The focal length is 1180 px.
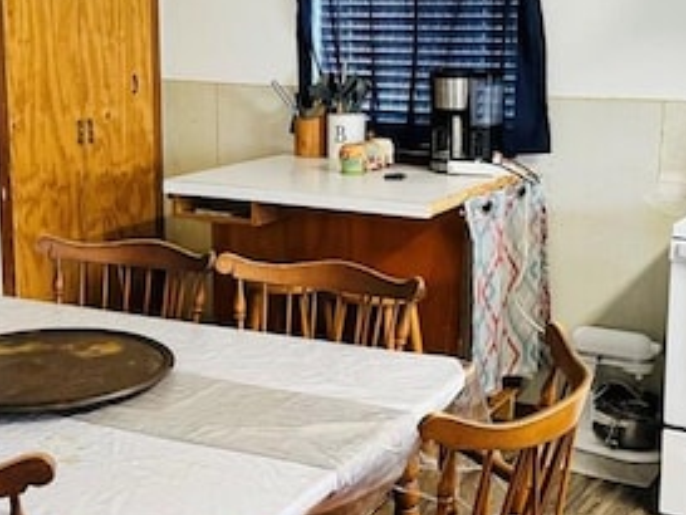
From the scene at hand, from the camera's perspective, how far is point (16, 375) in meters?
2.23

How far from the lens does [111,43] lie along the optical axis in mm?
4471

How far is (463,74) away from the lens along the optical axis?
393 cm

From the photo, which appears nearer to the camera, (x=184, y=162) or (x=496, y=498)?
(x=496, y=498)

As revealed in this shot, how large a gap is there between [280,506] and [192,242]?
3.10 meters

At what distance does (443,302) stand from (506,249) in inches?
12.0

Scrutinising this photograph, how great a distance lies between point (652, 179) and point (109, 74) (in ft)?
6.71

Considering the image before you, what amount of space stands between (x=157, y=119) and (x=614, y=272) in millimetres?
1941

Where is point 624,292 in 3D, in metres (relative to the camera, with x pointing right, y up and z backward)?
(0.95, -0.12, -4.04)

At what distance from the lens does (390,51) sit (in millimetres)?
4321

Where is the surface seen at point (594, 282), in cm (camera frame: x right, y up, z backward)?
(86, -8, -408)

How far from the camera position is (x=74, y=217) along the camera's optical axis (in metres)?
4.38

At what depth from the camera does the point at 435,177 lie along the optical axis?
3.90 meters

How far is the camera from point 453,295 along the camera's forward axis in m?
3.63

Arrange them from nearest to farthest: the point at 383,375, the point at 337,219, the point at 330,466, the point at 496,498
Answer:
the point at 330,466 → the point at 383,375 → the point at 496,498 → the point at 337,219

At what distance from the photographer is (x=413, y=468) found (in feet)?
7.42

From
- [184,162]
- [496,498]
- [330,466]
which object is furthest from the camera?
[184,162]

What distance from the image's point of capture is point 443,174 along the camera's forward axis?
12.9ft

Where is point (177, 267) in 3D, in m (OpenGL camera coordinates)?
(-0.42, -0.02, -2.95)

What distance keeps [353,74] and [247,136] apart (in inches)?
22.6

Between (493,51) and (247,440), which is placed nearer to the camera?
(247,440)

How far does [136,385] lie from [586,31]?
7.75 ft

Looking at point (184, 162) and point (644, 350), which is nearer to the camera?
point (644, 350)
